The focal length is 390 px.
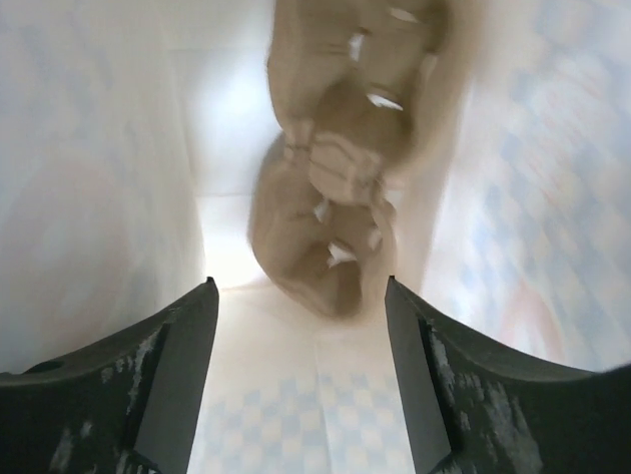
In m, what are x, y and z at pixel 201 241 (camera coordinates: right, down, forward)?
(-0.086, 0.003, 0.297)

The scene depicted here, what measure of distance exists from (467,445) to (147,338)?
7.1cm

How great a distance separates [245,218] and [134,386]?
21.7cm

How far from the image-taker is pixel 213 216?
28.8cm

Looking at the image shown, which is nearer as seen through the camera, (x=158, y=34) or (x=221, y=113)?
(x=158, y=34)

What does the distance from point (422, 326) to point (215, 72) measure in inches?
7.64

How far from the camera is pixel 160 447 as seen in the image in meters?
0.093

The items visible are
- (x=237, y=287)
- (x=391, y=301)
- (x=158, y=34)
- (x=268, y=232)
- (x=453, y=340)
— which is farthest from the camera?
(x=237, y=287)

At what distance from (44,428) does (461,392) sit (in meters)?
0.067

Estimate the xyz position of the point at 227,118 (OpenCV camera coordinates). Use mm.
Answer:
(-55, -74, 245)

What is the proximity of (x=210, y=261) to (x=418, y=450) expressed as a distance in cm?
23.9

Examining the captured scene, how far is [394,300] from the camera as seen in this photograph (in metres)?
0.134

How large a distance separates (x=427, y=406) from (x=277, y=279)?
0.197 metres

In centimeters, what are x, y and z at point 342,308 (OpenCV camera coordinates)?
(1.8, 4.8, 26.6)

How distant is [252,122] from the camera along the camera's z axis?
9.77 inches

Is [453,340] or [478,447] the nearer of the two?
[478,447]

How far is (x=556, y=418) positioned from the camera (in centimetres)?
4.8

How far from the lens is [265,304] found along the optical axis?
32.4 centimetres

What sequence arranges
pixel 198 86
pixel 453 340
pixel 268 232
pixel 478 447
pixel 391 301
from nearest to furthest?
1. pixel 478 447
2. pixel 453 340
3. pixel 391 301
4. pixel 198 86
5. pixel 268 232

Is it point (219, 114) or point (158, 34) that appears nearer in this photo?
point (158, 34)

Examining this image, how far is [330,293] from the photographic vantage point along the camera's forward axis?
27.3 cm

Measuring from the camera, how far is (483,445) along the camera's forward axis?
0.065 m

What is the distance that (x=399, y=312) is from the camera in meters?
0.124
